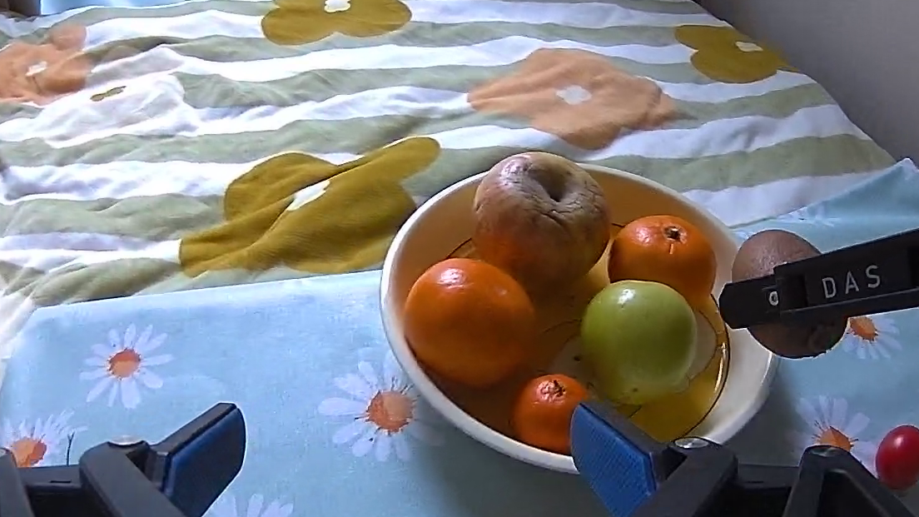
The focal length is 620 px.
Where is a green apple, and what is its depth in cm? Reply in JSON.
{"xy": [638, 342], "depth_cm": 24.6}
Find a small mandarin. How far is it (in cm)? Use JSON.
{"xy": [548, 411], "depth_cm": 23.9}
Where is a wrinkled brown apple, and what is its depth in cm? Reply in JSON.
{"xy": [540, 213], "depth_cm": 28.0}
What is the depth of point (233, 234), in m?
0.65
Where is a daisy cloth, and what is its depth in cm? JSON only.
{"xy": [301, 328], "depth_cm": 31.9}
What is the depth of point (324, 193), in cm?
65.2
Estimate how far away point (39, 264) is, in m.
0.63
